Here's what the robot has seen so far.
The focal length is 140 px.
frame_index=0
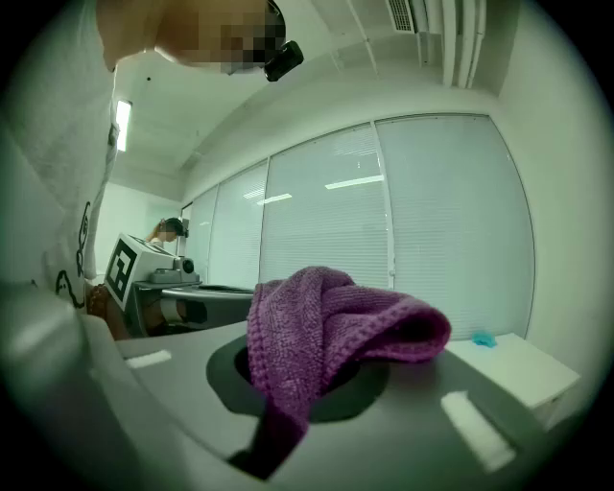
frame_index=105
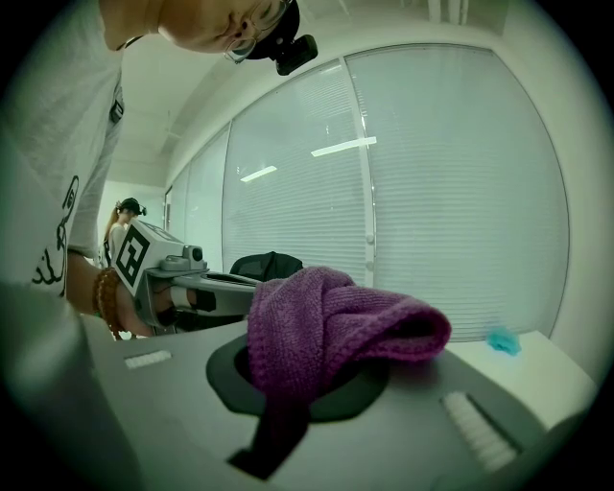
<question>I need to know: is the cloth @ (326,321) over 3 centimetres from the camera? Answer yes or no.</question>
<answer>yes</answer>
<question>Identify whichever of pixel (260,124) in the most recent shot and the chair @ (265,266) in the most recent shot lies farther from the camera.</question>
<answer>pixel (260,124) in the most recent shot</answer>
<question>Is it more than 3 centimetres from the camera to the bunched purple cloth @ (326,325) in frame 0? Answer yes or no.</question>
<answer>yes</answer>
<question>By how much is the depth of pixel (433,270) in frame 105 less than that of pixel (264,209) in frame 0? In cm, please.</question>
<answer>98.9 centimetres</answer>
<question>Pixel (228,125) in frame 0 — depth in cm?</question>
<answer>196.7 centimetres</answer>
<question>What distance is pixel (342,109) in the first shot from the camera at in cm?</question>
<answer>111.5 centimetres</answer>
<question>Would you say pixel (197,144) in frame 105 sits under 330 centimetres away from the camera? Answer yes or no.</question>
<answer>yes</answer>
